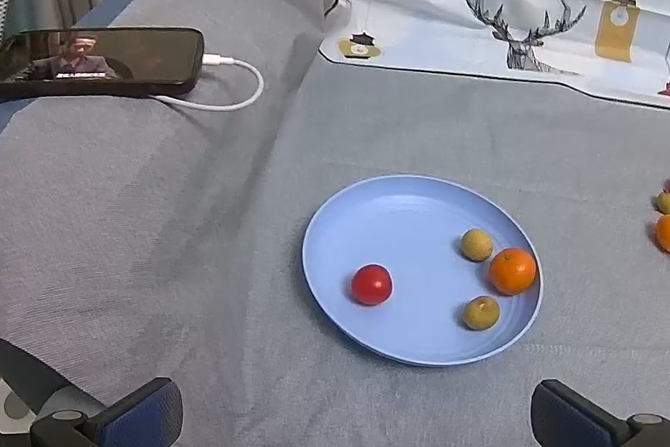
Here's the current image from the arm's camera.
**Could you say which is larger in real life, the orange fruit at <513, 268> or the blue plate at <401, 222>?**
the blue plate

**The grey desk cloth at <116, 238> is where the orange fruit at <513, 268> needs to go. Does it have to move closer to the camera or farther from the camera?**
closer

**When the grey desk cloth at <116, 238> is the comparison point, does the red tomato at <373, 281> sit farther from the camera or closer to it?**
farther

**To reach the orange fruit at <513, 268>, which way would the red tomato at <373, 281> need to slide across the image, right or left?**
right

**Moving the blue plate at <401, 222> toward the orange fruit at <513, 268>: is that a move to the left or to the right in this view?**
right

